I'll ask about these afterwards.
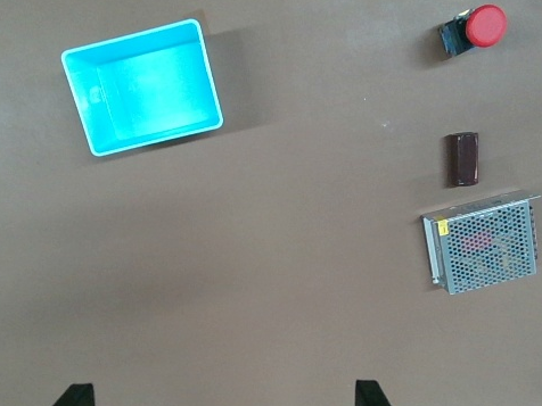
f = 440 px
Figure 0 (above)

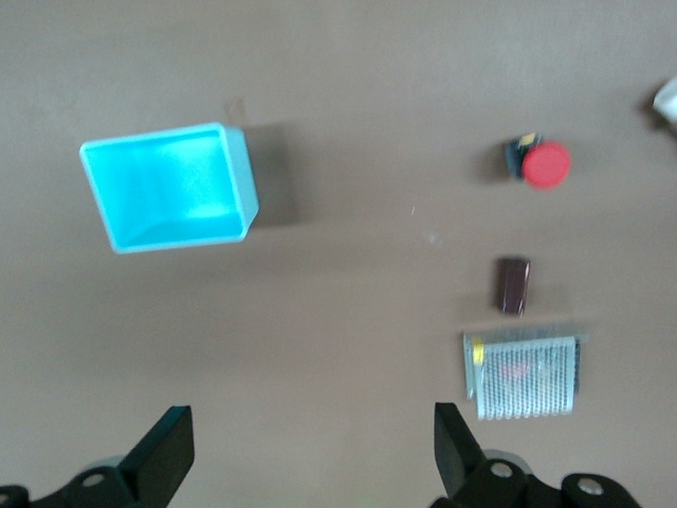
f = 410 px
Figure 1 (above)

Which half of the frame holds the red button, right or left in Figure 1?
right
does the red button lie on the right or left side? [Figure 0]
right
